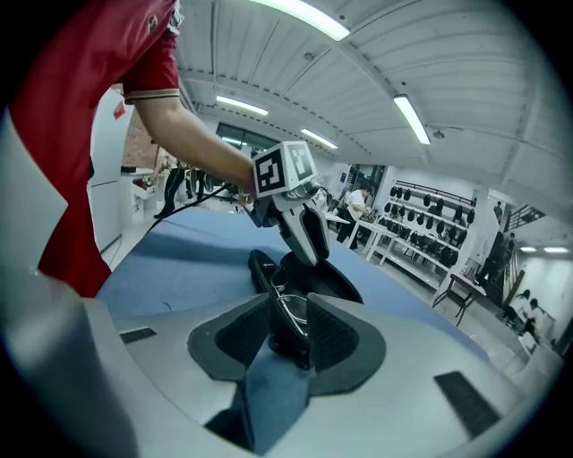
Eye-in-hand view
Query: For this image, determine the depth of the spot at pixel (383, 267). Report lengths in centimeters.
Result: From the viewpoint of this photo, the spot at pixel (383, 267) is 243.0 cm away.
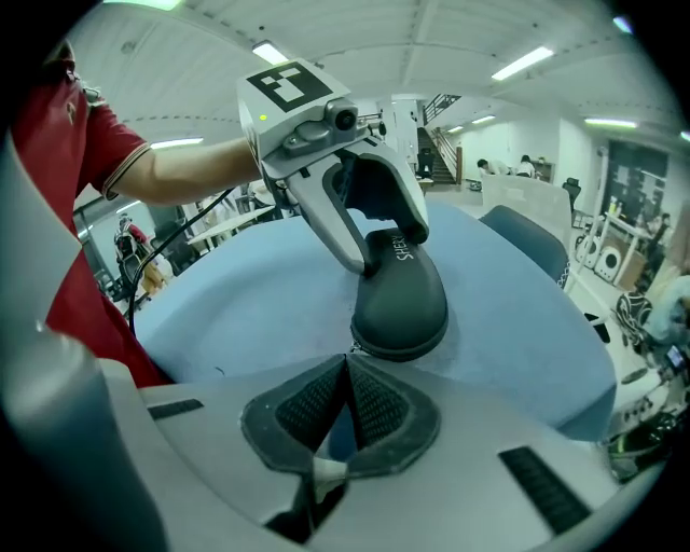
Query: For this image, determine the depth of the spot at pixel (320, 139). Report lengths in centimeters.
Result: From the viewpoint of this photo, the spot at pixel (320, 139) is 10.2 cm away.
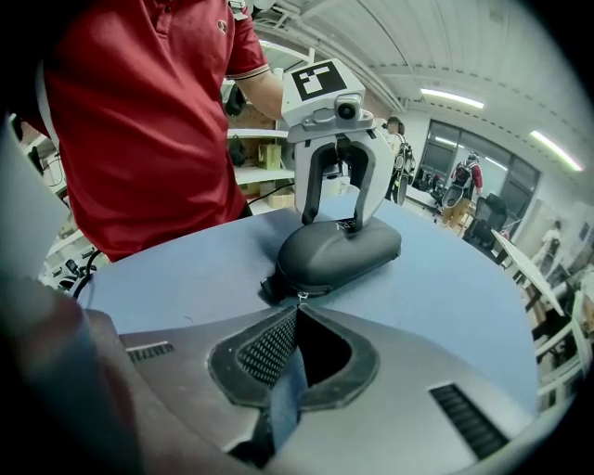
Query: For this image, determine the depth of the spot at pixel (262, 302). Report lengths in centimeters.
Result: From the viewpoint of this photo, the spot at pixel (262, 302) is 12.8 cm away.
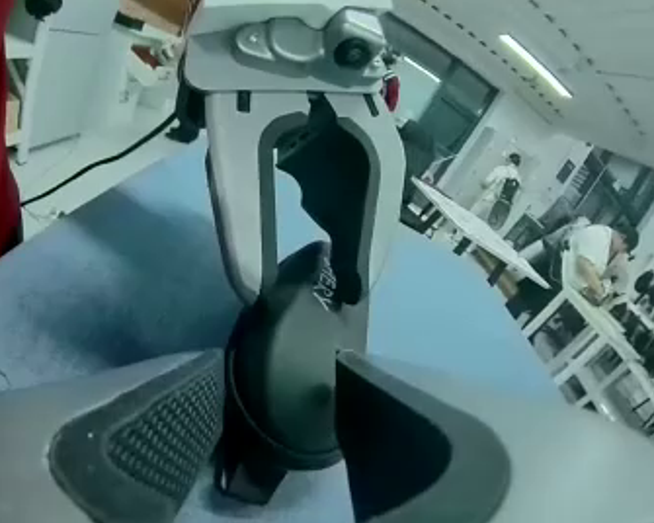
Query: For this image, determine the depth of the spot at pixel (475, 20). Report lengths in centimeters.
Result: From the viewpoint of this photo, the spot at pixel (475, 20) is 301.7 cm away.
